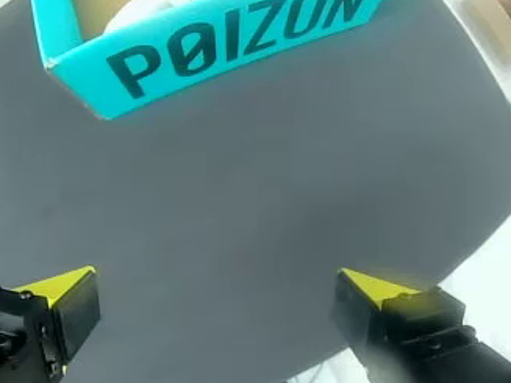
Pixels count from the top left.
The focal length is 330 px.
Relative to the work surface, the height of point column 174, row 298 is 0 centimeters.
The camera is 39 centimeters above the work surface.
